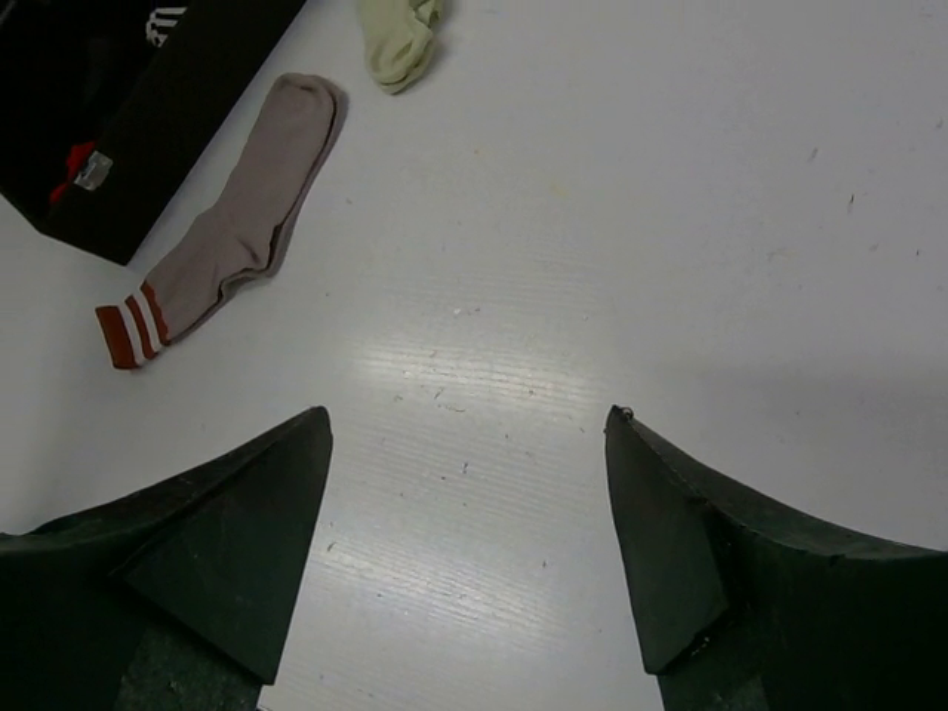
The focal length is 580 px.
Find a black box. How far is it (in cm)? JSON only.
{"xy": [179, 89], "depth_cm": 47.7}
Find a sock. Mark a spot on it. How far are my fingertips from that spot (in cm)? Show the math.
Where the fingertips would meet: at (465, 425), depth ≈ 14.9 cm
Sock: at (234, 243), depth ≈ 46.3 cm
Forward = object depth − fingertip depth = 46.3 − 14.9 = 31.4 cm
Right of the fingertips ≈ -19.6 cm
Down from the fingertips ≈ -10.5 cm
Straight-line distance = √(forward² + right² + down²) = √(31.4² + (-19.6)² + (-10.5)²) = 38.5 cm
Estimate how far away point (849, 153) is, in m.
0.33
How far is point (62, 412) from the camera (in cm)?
51.1
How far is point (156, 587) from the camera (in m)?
0.07
